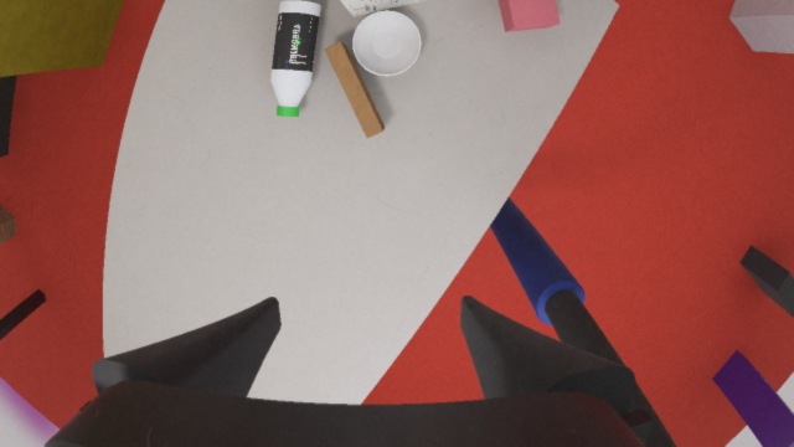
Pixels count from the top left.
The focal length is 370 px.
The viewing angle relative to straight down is 22°.
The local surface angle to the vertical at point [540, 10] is 90°.
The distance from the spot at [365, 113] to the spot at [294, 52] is 11.5 centimeters.
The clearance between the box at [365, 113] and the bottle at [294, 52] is 1.7 centimeters.
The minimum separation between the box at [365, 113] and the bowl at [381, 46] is 0.7 centimeters.
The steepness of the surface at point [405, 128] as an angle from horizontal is 0°.
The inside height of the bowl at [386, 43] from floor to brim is 2.5 centimeters.
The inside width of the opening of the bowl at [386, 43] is 8.0 centimeters.
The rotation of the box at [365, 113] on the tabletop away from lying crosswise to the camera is 66°.
